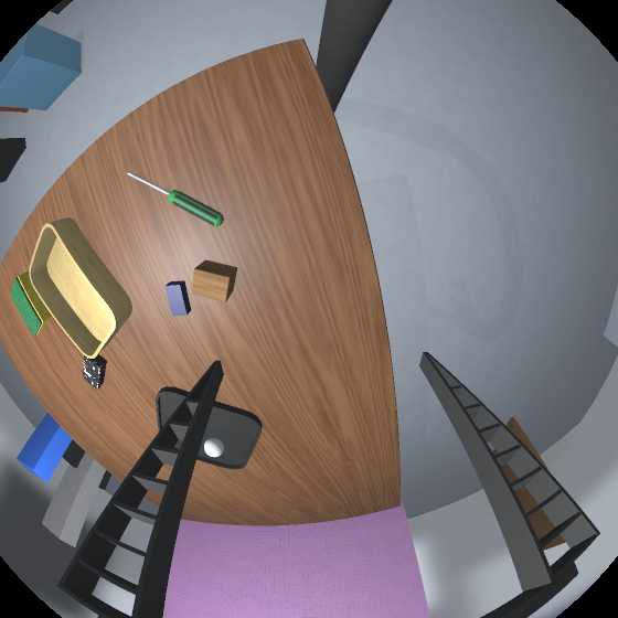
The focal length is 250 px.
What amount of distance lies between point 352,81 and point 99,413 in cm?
126.1

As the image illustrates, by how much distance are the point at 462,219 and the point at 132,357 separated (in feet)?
3.747

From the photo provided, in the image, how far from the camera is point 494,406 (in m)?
1.417

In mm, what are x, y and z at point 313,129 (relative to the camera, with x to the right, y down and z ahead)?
(5, -189, 211)

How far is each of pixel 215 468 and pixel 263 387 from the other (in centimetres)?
33.9

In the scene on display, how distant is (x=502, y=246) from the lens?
0.878 metres

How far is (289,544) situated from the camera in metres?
0.658

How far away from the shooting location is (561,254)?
2.912ft

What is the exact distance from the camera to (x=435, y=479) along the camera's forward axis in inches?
76.14

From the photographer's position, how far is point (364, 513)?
2.308 ft

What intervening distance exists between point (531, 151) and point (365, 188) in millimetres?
939

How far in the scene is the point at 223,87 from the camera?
0.181m

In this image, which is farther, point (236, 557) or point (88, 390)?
point (236, 557)

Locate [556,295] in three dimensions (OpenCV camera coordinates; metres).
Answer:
(1.596, -0.089, 1.008)

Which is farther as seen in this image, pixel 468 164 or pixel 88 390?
pixel 468 164

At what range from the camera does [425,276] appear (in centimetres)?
93.7

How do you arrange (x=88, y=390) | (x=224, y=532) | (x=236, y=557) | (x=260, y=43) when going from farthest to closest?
(x=224, y=532)
(x=236, y=557)
(x=260, y=43)
(x=88, y=390)
